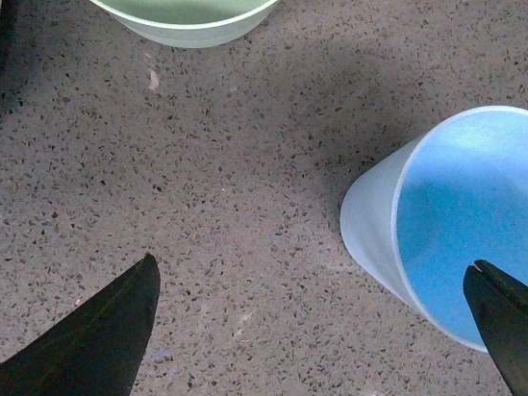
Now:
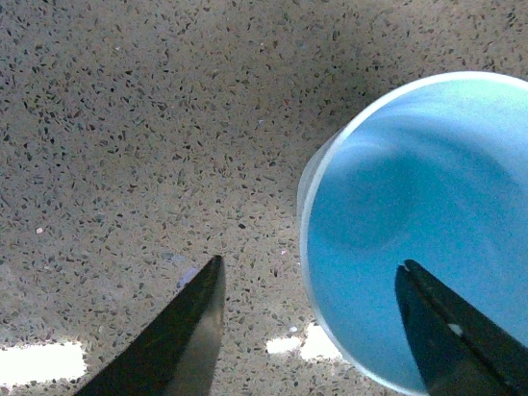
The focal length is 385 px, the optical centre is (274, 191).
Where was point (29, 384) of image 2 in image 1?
out of view
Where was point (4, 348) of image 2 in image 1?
out of view
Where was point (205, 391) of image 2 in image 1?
on the gripper
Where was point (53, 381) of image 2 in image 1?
out of view
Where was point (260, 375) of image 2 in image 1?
out of view
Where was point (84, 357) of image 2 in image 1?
out of view
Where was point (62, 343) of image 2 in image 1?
out of view
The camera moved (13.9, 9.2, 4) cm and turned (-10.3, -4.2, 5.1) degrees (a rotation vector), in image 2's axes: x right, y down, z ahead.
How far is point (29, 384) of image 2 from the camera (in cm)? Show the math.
Match in image 1: out of view, so can't triangulate
Depth by eye ≈ 16.9 cm
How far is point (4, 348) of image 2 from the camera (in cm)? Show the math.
Match in image 1: out of view, so can't triangulate
Depth by eye ≈ 16.7 cm
